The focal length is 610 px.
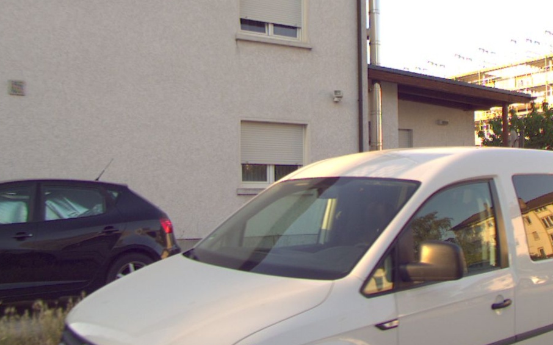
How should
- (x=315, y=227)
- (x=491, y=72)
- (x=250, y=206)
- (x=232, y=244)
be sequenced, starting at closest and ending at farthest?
(x=315, y=227) → (x=232, y=244) → (x=250, y=206) → (x=491, y=72)

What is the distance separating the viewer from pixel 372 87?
12.6 meters

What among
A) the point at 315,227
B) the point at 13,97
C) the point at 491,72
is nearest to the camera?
the point at 315,227

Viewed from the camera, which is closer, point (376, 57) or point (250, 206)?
point (250, 206)

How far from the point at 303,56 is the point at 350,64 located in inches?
42.3

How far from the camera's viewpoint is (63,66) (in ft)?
30.2

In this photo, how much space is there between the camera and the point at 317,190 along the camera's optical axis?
12.4 feet

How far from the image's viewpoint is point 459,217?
3.92 m

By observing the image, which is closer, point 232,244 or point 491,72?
point 232,244

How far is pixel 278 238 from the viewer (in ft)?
11.9

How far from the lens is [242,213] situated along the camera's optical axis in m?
4.11

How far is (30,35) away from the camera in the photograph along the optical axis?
9.03 meters

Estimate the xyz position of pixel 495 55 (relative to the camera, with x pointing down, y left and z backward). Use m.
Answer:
(-9.97, -19.42, -53.78)

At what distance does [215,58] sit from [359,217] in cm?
769

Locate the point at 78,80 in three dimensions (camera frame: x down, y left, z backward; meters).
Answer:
(-1.36, 3.03, -9.31)

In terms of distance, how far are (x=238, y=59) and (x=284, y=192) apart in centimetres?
682

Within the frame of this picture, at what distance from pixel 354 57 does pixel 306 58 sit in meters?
1.09

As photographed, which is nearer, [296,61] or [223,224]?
[223,224]

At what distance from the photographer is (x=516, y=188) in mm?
3780

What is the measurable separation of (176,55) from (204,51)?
51cm

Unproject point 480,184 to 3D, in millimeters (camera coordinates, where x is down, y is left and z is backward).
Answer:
(69, -1237, -3678)

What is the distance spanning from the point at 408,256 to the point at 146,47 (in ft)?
22.6

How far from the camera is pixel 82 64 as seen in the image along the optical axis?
30.7ft
